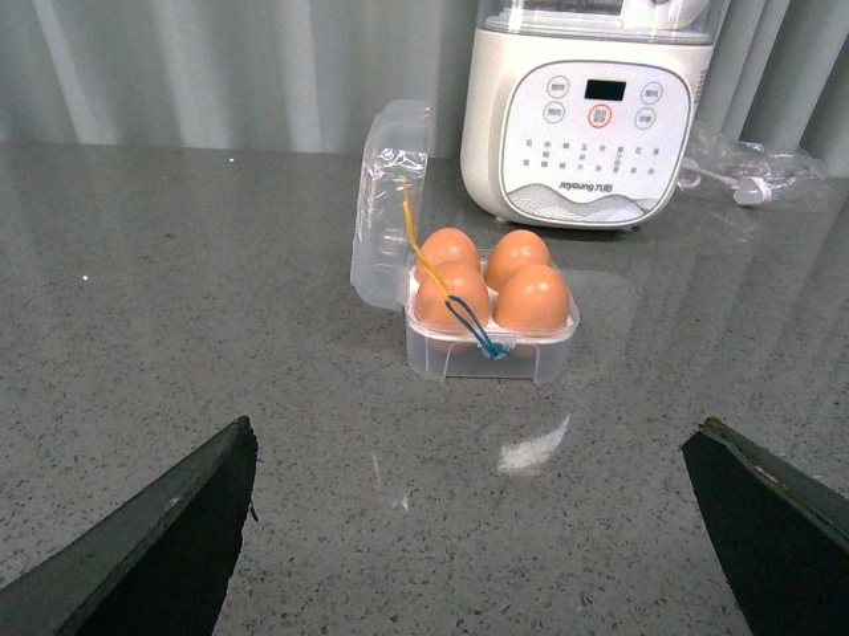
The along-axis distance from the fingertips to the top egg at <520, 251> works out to 23 cm.
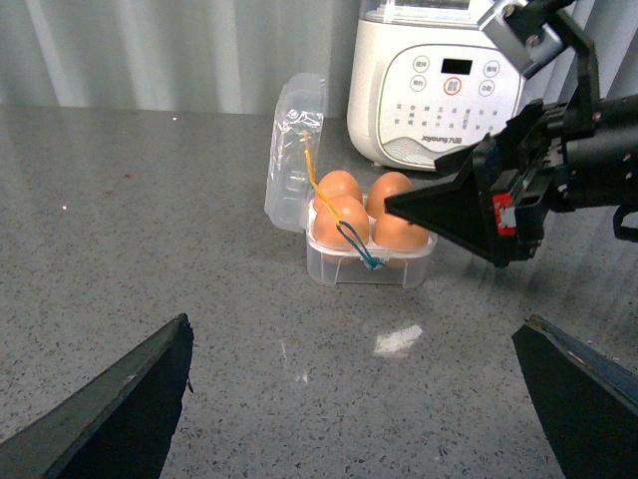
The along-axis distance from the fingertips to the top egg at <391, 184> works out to 23 cm.
